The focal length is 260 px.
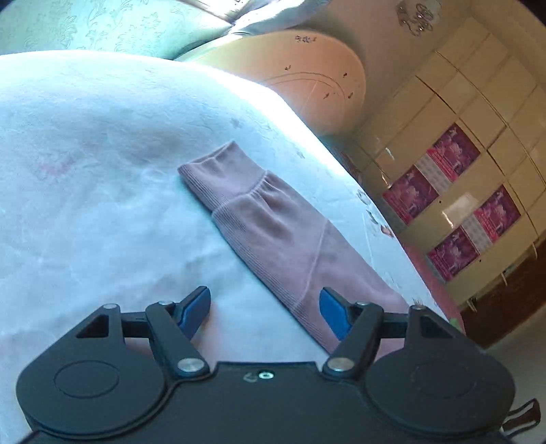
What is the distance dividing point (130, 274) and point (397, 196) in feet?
8.022

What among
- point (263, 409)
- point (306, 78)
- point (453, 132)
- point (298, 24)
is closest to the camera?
point (263, 409)

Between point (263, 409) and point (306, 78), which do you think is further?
point (306, 78)

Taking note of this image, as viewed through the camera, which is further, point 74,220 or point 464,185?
point 464,185

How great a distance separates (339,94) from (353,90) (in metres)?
0.143

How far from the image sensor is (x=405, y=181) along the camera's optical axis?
6.837 feet

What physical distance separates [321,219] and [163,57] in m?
0.634

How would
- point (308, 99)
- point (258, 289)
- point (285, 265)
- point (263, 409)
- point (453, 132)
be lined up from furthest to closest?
point (453, 132) → point (308, 99) → point (285, 265) → point (258, 289) → point (263, 409)

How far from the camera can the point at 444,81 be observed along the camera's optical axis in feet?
5.193

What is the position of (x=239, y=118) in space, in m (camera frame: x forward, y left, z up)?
(0.303, 0.035, 0.147)

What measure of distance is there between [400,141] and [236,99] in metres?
2.201

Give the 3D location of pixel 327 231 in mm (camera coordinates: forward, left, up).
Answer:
(272, -66, 1)

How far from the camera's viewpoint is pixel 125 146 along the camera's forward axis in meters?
0.161

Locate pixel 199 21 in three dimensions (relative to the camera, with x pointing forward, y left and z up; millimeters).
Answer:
(497, 184, 575)

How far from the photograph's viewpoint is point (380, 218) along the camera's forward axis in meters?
0.454

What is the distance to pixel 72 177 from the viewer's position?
0.391ft

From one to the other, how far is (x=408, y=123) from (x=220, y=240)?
2398mm

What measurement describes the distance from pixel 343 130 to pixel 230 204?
1835 millimetres

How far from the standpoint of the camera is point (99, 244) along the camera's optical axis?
11.8cm

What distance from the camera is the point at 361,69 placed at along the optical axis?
1.125 m

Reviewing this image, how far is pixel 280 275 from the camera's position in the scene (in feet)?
0.640

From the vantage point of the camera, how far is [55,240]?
9.8 cm

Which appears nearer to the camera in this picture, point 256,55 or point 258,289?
point 258,289
